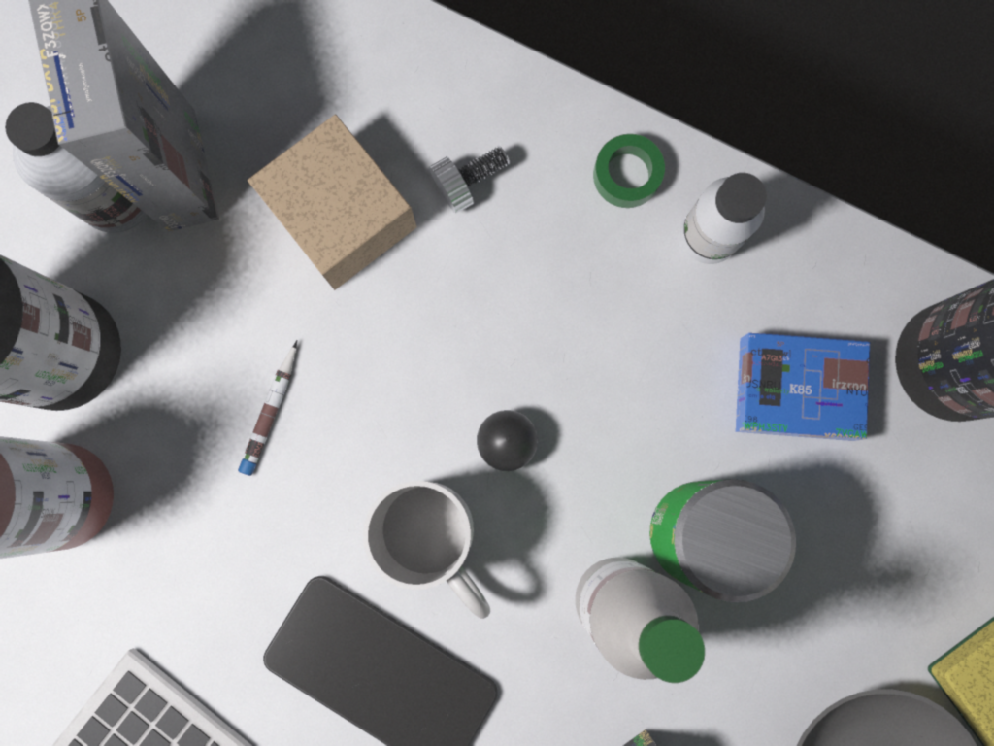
the box at (122,112) observed depth: 56.3 centimetres
gripper opening for the ball: 4.1 centimetres
range to the bolt: 73.0 centimetres
